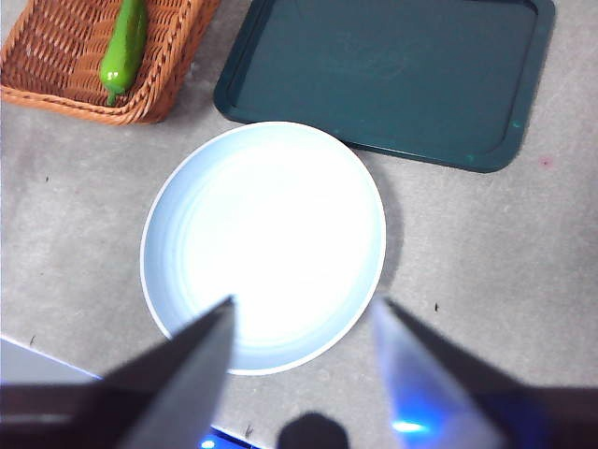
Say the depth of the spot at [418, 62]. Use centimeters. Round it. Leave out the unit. 36
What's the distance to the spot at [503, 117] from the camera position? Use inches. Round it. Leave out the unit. 13
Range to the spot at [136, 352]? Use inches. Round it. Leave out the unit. 14
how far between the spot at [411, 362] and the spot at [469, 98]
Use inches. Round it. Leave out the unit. 11
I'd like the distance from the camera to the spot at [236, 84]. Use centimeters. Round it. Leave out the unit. 40
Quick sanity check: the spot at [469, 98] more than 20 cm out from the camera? yes
